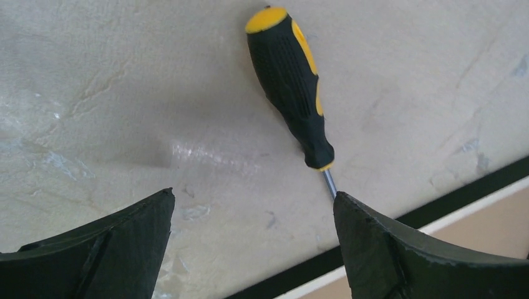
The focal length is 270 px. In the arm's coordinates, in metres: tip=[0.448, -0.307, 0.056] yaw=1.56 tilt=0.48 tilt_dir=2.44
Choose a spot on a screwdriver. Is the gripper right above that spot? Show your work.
Screwdriver: pixel (278, 46)
Spot straight below the gripper: (239, 165)
Gap right in the image ≈ 0.014 m
Gap up in the image ≈ 0.076 m
Image right, in the arm's axes = (cos(yaw), sin(yaw)) = (cos(1.56), sin(1.56)) = (0.011, 1.000)
Image up, in the arm's axes = (-sin(yaw), cos(yaw)) = (-1.000, 0.011)
Move = gap right × image right + gap up × image up = 0.014 × (0.011, 1.000) + 0.076 × (-1.000, 0.011) = (-0.076, 0.015) m
New position = tip + move = (0.448, -0.307) + (-0.076, 0.015) = (0.372, -0.292) m
Distance to move = √((-0.076)² + 0.015²) = 0.077 m
Lined up (within 0.02 m)? 0.077 ≥ 0.02, so no
